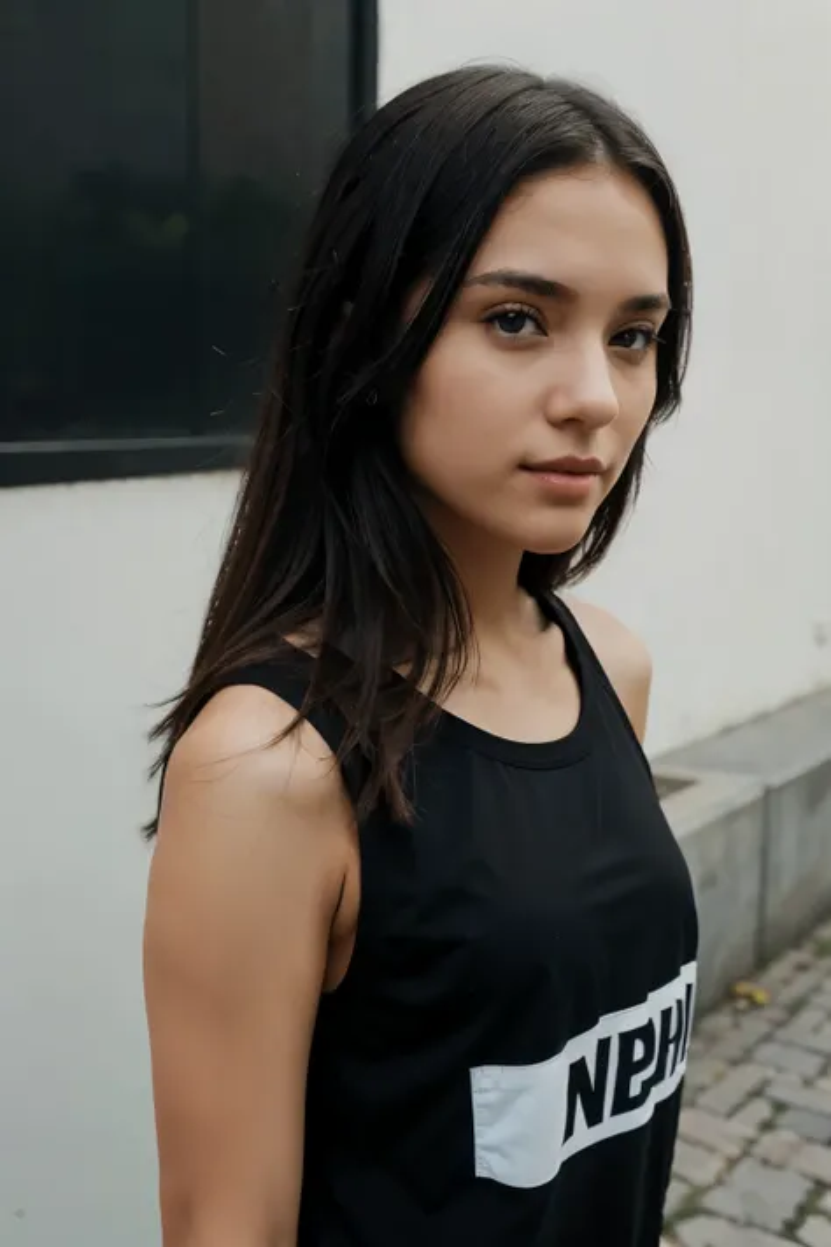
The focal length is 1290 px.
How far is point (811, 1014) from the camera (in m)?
4.09
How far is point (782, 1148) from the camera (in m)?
3.36
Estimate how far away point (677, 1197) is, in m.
3.16
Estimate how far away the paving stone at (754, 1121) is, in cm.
352.9
